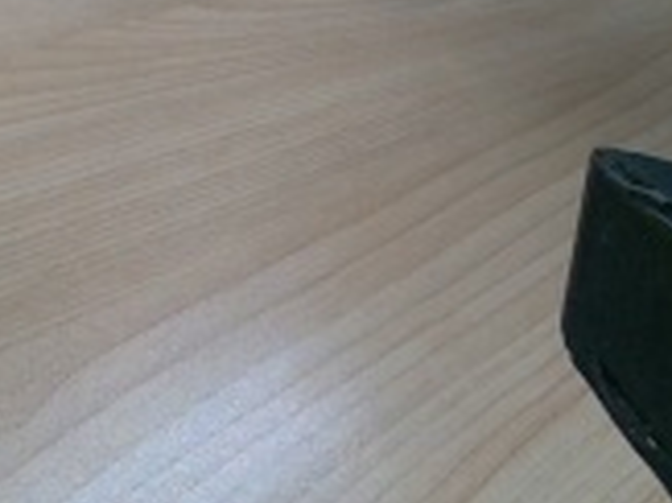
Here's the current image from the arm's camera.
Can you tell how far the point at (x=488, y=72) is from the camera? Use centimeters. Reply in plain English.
Relative to the camera, the point at (x=488, y=72) sits at a depth of 33.5 cm.

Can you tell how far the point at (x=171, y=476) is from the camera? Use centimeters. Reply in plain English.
Relative to the camera, the point at (x=171, y=476) sits at a depth of 18.9 cm.

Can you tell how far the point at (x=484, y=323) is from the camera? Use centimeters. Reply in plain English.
Relative to the camera, the point at (x=484, y=323) sits at a depth of 24.9 cm.

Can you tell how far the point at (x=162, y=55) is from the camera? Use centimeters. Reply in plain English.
Relative to the camera, the point at (x=162, y=55) sits at a depth of 28.3 cm.

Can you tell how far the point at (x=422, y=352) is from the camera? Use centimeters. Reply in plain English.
Relative to the camera, the point at (x=422, y=352) sits at a depth of 23.5 cm.

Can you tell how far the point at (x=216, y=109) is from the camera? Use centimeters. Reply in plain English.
Relative to the camera, the point at (x=216, y=109) sits at a depth of 27.4 cm.

